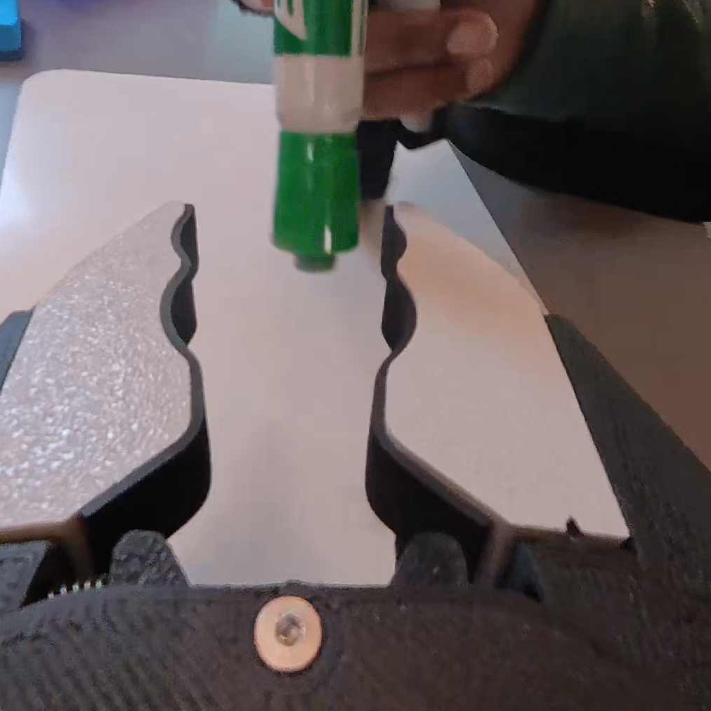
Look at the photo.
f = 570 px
Which one is closer to the lens, the spot at (310, 466) or the spot at (402, 488), in this image?
The spot at (402, 488)
From the camera, how far is the spot at (636, 282)? Spell it out.
Thirty centimetres
In this picture, how far from the camera is the spot at (620, 454)? Spell it out.
Eight centimetres
What's the camera's distance to the spot at (271, 348)? Spell it out.
Twenty-one centimetres
How much distance separates the camera from the spot at (43, 513)? Spell it out.
Six centimetres
Quick one: depth of the spot at (565, 539)? Spell it out.
Seven centimetres
Quick check: how far is the spot at (636, 282) from the spot at (271, 348)? Spell it out.
Nineteen centimetres
